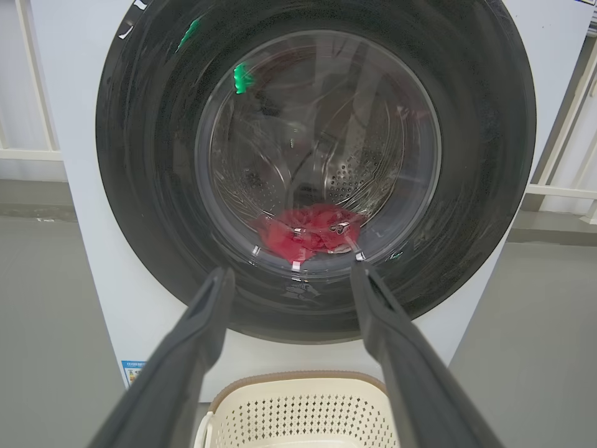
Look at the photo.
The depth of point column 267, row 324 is 42 centimeters.
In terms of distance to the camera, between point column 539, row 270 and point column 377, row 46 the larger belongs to point column 539, row 270.
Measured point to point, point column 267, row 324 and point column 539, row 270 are 112 centimeters apart.
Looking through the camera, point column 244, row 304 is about 41 centimeters away.
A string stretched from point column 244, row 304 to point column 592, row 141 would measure 149 centimeters.
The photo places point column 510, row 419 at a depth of 58 centimeters.
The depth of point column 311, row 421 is 51 centimeters.
